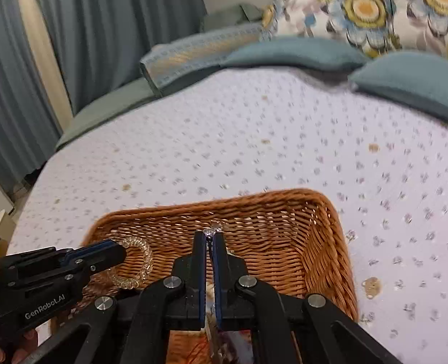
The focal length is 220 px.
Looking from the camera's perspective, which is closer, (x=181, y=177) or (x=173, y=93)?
(x=181, y=177)

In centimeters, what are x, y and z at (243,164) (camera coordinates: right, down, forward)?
(3.3, -3.0, 37.8)

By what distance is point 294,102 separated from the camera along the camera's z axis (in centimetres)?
52.1

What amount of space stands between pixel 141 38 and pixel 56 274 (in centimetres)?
227.8

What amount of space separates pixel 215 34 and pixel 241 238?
3.676ft

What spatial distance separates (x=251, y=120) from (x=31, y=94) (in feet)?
7.015

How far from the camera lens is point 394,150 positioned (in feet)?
0.979

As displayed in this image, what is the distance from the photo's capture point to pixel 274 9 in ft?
2.741

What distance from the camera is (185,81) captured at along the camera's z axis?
96.1 centimetres

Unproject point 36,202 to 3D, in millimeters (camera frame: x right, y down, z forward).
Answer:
(-549, 60, 479)

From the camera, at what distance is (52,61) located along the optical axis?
1.306 m

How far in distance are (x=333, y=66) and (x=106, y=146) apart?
28.27 inches

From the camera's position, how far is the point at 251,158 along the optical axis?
0.389 meters

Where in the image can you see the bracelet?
[147, 258]

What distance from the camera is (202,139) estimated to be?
0.488 meters

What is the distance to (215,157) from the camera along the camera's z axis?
415 mm

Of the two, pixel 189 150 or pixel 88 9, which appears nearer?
pixel 189 150

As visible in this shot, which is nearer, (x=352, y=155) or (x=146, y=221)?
(x=146, y=221)

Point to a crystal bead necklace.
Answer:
[212, 230]
